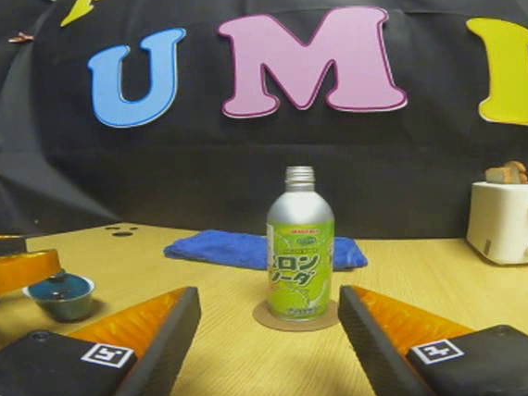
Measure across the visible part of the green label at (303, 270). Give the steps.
Actual size ≈ 6.5 cm
Edges: (267, 271), (331, 270)
Size in the image = sqrt((331 - 267)^2 + (271 - 270)^2) = 64 px
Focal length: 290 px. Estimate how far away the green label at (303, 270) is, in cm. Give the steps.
Depth = focal length * actual size / size in the image = 290 * 6.5 / 64 = 29.5 cm
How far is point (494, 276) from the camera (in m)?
0.326
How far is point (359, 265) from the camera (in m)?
0.439
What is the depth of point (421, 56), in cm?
47.4
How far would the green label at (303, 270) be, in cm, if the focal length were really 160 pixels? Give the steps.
Depth = focal length * actual size / size in the image = 160 * 6.5 / 64 = 16.2 cm
